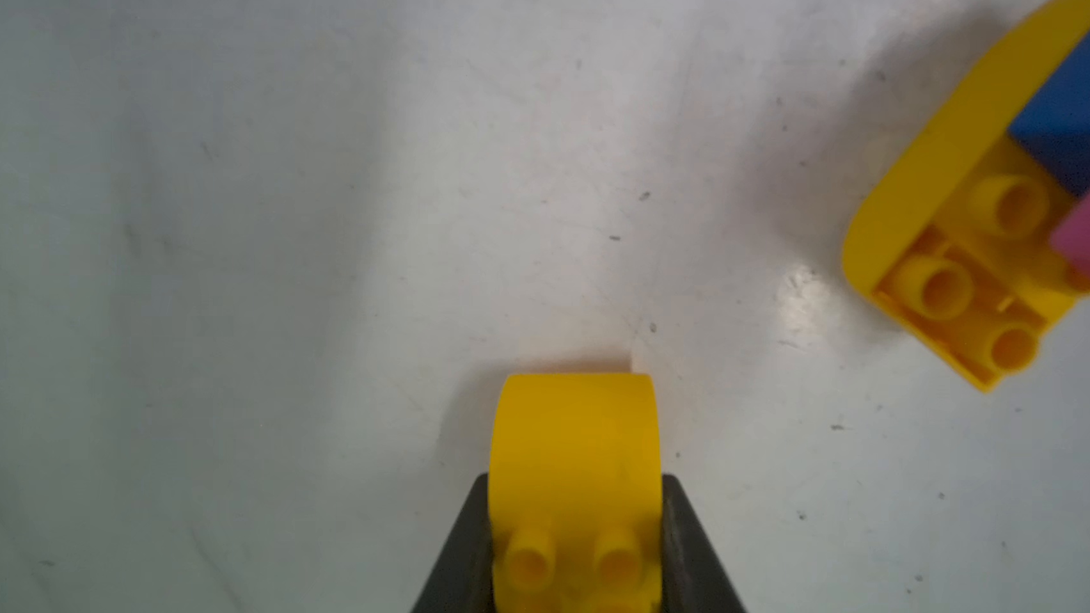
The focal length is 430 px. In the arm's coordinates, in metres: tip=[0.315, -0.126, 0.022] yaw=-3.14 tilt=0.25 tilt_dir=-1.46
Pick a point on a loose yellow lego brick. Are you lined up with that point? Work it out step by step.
Loose yellow lego brick: at (576, 443)
Where the gripper would land: (583, 496)
Error right in the picture ~ -0.001 m
Error up in the picture ~ 0.024 m
Picture right, in the arm's axes = (cos(yaw), sin(yaw)) = (cos(-3.14), sin(-3.14)) = (-1.000, -0.002)
Picture up, in the arm's axes = (-sin(yaw), cos(yaw)) = (0.002, -1.000)
Move = error right * picture right + error up * picture up = -0.001 * (-1.000, -0.002) + 0.024 * (0.002, -1.000) = (0.001, -0.024) m
Goal = tip + move = (0.315, -0.126) + (0.001, -0.024) = (0.316, -0.150) m
Length of the move = sqrt(0.001**2 + (-0.024)**2) = 0.024 m
Lined up (within 0.02 m)? 0.024 >= 0.02, so no
